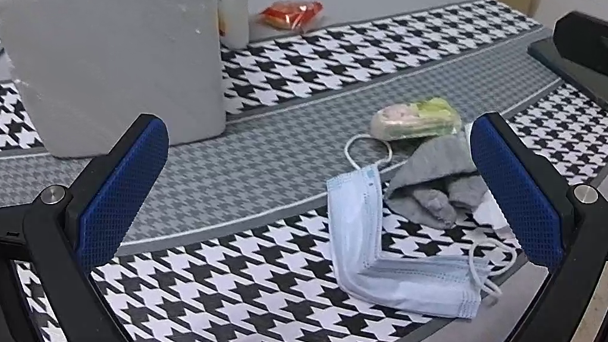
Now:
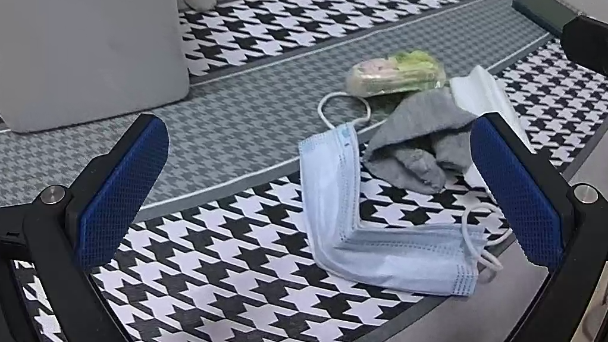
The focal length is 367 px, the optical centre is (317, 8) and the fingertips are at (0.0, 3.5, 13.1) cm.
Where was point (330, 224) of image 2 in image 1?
[355, 253]
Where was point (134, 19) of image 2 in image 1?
[180, 64]
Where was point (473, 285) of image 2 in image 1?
[476, 309]
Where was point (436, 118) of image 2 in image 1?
[451, 162]
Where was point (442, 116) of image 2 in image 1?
[456, 160]
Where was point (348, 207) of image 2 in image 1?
[371, 238]
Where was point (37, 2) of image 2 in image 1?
[88, 45]
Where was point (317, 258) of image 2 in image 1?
[340, 282]
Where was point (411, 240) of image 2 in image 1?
[424, 269]
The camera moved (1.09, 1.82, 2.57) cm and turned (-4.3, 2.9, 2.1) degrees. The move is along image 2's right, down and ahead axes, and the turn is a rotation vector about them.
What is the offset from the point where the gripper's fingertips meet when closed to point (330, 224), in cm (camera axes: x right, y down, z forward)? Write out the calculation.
In image 1: (355, 253)
Lens distortion: too large to triangulate
Depth by eye ≈ 16.3 cm
Right of the camera ≈ 0.6 cm
Down from the camera ≈ 10.9 cm
From the fingertips = (right, down, depth) - fingertips = (0.6, 10.9, 16.3) - (0.0, 3.5, 13.1) = (0.6, 7.4, 3.2) cm
Would the fingertips close on that exact spot? no
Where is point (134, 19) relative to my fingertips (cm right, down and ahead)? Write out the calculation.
In image 1: (180, 64)
Lens distortion: too large to triangulate
Depth by eye ≈ 21.8 cm
Right of the camera ≈ -11.9 cm
Down from the camera ≈ 0.7 cm
From the fingertips = (right, down, depth) - fingertips = (-11.9, 0.7, 21.8) - (0.0, 3.5, 13.1) = (-11.9, -2.8, 8.7) cm
Would the fingertips close on that exact spot? no
